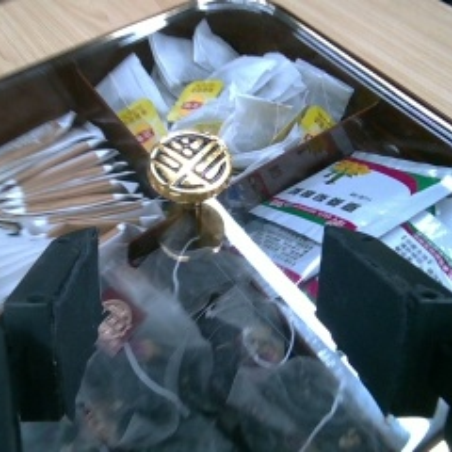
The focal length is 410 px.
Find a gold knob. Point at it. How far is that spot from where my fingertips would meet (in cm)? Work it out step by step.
Where the fingertips would meet: at (206, 257), depth: about 11.2 cm
Gold knob: at (191, 168), depth: about 15.6 cm
Forward = object depth - fingertip depth = 15.6 - 11.2 = 4.4 cm
Right of the fingertips: about -0.2 cm
Down from the fingertips: about -3.1 cm
Straight-line distance = sqrt(forward^2 + right^2 + down^2) = sqrt(4.4^2 + (-0.2)^2 + (-3.1)^2) = 5.4 cm
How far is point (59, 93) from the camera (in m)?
0.25
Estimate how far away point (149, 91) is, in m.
0.24
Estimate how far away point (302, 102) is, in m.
0.23
